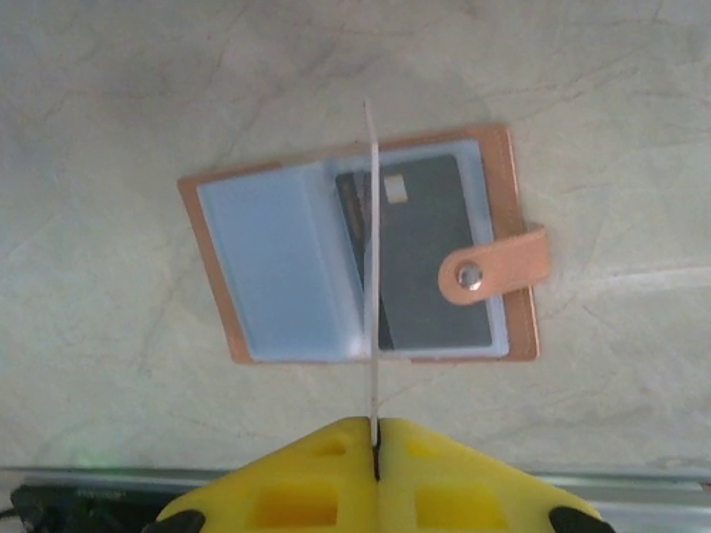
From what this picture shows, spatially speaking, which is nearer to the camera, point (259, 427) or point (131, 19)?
point (131, 19)

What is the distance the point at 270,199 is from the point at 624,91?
0.489 ft

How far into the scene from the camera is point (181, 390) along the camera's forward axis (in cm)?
34.0

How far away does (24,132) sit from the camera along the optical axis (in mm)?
308

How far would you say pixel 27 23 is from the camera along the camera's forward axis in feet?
0.91

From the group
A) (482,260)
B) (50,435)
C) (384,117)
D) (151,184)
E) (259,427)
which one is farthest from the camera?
(50,435)

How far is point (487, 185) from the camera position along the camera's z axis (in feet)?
0.72

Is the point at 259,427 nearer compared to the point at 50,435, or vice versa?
the point at 259,427

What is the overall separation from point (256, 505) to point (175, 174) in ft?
0.78

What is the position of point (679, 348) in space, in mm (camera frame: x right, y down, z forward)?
(130, 33, 221)

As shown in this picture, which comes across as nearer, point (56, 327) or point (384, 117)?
point (384, 117)

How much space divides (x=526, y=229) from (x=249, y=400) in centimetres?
18.6

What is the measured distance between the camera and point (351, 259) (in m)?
0.25

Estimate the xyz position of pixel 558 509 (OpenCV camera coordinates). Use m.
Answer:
(0.023, 0.027, 0.063)

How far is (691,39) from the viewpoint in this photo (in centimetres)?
18.0

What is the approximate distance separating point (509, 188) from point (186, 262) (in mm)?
174

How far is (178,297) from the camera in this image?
0.31 metres

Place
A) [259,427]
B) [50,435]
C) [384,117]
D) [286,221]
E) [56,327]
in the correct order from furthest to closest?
[50,435] > [56,327] > [259,427] > [286,221] > [384,117]

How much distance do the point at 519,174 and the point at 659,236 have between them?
0.06m

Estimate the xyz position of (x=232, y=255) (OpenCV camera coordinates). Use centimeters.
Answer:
(-5.9, -0.6, 27.1)

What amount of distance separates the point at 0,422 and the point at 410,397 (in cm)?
33.3

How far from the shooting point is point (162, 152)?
0.913ft

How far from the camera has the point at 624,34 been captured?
187mm
